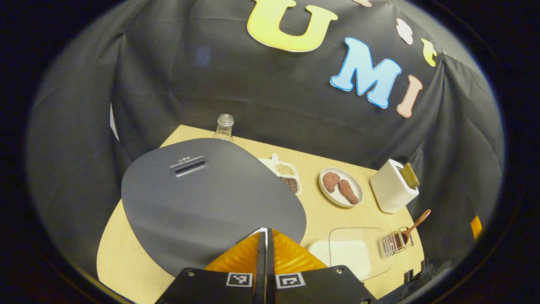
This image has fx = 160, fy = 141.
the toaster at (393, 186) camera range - 537 millimeters.
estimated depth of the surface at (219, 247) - 135 millimeters.
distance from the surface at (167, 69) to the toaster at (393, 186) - 1129 millimeters.
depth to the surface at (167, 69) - 493 millimeters.
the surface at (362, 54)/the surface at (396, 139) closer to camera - The surface at (362, 54).
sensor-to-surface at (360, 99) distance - 649 millimeters.
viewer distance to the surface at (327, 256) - 313 millimeters.
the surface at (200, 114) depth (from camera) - 656 millimeters.
